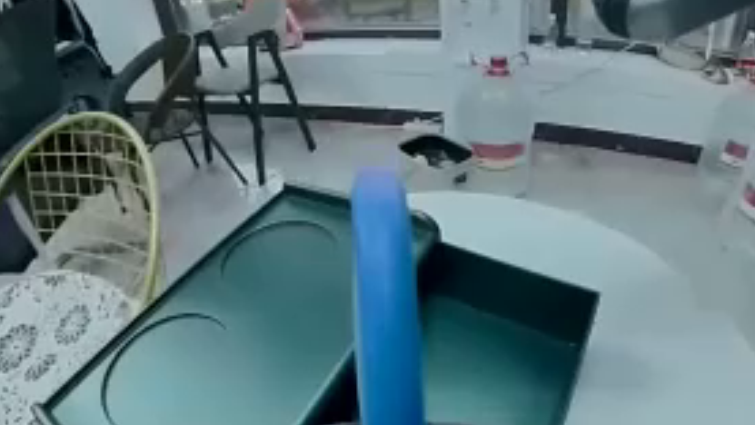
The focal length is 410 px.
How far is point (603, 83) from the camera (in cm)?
192.0
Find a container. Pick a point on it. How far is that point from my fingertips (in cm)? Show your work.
Where the fingertips would meet: pixel (419, 414), depth ≈ 11.0 cm
Container: pixel (497, 113), depth ≈ 157.1 cm
Forward = object depth - fingertip depth = 157.1 - 11.0 = 146.1 cm
Right of the fingertips ≈ 41.0 cm
Down from the fingertips ≈ -49.6 cm
Distance = sqrt(forward^2 + right^2 + down^2) = sqrt(146.1^2 + 41.0^2 + (-49.6)^2) = 159.6 cm
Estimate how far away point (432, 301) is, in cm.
33.6
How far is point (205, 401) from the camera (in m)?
0.208
